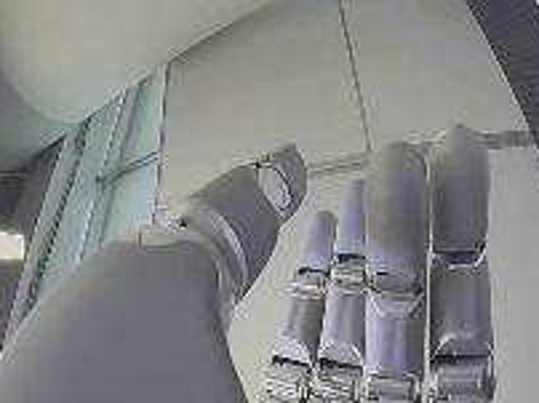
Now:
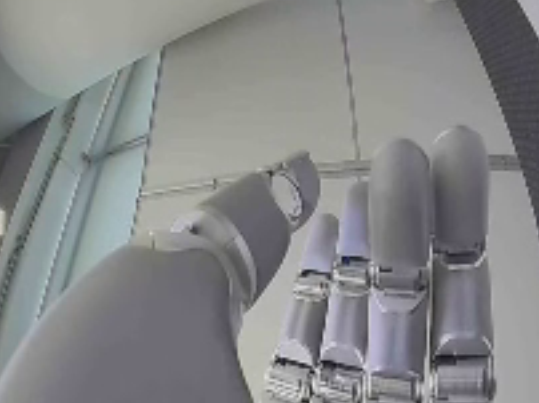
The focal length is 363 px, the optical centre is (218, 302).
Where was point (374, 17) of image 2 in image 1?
[374, 10]
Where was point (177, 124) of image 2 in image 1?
[188, 136]
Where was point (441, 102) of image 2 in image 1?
[447, 86]
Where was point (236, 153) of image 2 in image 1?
[248, 159]
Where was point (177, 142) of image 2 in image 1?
[189, 155]
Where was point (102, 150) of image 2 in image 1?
[115, 171]
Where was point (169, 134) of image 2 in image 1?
[179, 149]
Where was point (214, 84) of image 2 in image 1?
[222, 93]
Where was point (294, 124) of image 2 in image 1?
[304, 124]
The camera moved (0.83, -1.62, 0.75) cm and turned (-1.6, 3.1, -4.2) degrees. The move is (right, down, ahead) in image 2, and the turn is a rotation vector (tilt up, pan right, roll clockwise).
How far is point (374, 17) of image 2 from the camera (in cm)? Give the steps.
Match in image 1: (374, 10)
Lens distortion: too large to triangulate
Depth ≈ 135.0 cm
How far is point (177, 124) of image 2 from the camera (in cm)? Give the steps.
Match in image 1: (188, 136)
Lens distortion: too large to triangulate
Depth ≈ 153.1 cm
